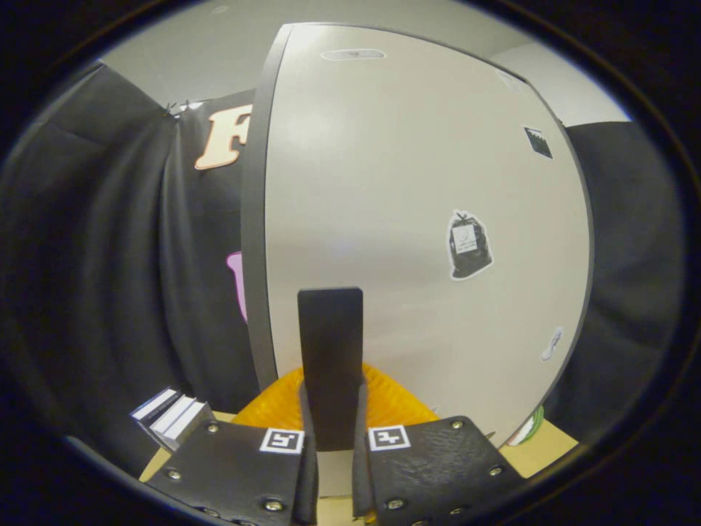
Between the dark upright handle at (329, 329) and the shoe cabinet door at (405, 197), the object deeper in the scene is the shoe cabinet door.
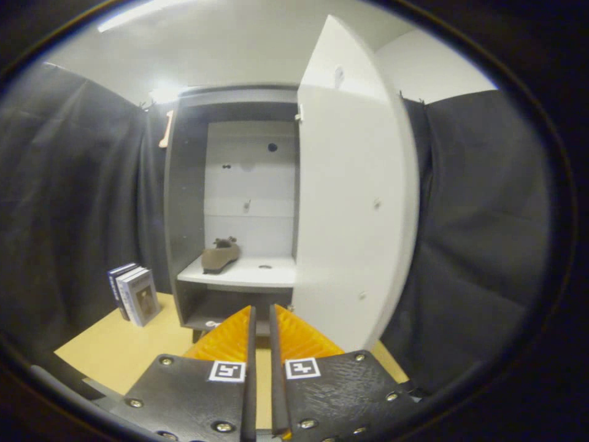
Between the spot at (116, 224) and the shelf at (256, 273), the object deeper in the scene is the spot at (116, 224).
